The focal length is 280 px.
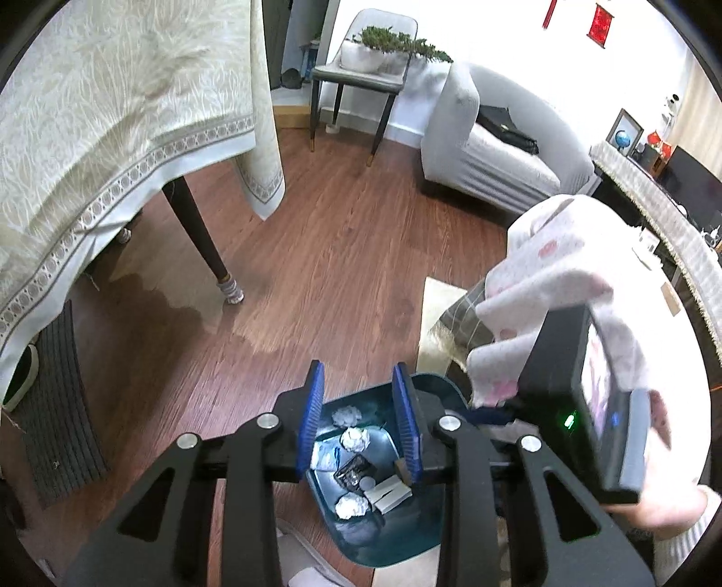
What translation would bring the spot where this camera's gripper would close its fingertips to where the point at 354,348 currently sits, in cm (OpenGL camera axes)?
(-1.1, -8.6, -54.5)

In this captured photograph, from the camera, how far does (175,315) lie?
61.1 cm

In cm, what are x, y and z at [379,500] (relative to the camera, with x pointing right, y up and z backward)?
(4.0, -38.8, -43.3)

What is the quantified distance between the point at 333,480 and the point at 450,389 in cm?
32.0

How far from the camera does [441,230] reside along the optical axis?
102.8cm

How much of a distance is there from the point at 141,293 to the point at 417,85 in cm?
163.1

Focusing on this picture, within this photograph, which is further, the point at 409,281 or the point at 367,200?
the point at 367,200

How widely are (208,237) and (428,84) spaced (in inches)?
57.23

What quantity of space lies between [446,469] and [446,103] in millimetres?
1169

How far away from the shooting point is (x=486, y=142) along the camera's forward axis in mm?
867

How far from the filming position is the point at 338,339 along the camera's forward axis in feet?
2.23

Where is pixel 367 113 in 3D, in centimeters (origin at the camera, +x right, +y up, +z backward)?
(5.1, 112.7, -140.4)

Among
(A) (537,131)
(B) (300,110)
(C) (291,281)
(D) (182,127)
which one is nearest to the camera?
(D) (182,127)

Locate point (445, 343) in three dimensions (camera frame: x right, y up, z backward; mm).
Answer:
(145, -74, -445)

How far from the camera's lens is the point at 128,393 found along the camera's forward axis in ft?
1.52

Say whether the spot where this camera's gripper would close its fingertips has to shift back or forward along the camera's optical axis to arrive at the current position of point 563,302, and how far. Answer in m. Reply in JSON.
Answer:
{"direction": "forward", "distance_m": 0.101}

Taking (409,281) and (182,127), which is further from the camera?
(409,281)

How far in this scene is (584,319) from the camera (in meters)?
0.11

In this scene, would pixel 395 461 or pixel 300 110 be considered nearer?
pixel 395 461

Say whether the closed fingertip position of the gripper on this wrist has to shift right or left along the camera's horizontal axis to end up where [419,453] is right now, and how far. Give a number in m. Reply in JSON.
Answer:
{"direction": "right", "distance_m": 0.018}

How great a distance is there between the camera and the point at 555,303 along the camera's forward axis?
242 mm

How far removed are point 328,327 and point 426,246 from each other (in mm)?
482

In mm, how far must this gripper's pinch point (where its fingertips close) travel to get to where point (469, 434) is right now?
68

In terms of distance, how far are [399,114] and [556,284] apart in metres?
1.56

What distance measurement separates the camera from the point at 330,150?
4.117 feet

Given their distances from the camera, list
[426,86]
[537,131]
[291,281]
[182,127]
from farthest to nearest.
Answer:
[426,86] > [537,131] > [291,281] > [182,127]

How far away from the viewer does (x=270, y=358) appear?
0.61 metres
